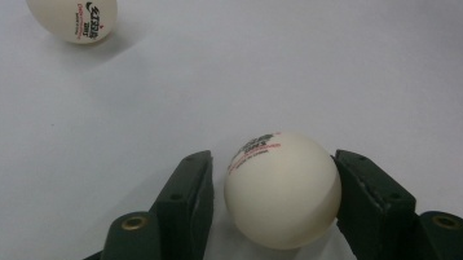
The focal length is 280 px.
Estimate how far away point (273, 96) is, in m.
0.15
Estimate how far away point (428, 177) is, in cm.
13.6
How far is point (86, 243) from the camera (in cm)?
10.0
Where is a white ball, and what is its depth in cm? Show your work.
Position in the image: (282, 181)
Endpoints: (282, 133), (282, 249)
Apparent span = 249 - 133 = 116 px
Actual span ~ 3.2 cm
Distance = focal length * actual span / apparent span = 280 * 3.2 / 116 = 7.7 cm
